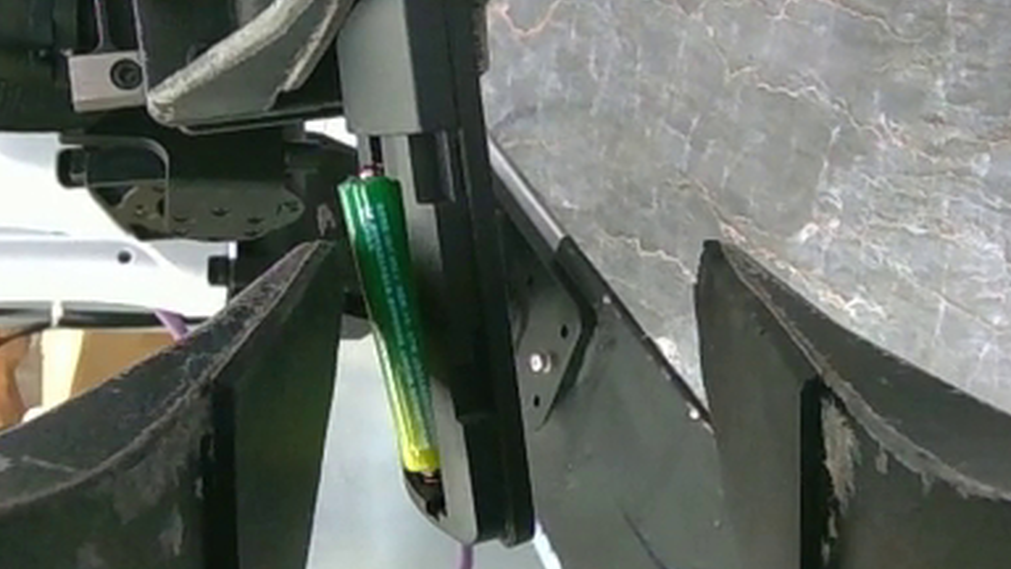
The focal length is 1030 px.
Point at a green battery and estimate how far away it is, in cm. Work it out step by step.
Pixel: (372, 201)
Endpoints: (367, 172), (412, 472)
Span in the image = sqrt((412 - 367)**2 + (472 - 172)**2) = 303 px
Real span ~ 4.3 cm
Depth = focal length * real span / span in the image = 1030 * 4.3 / 303 = 14.6 cm
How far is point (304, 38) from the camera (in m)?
0.148
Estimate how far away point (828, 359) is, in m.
0.098
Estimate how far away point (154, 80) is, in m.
0.182
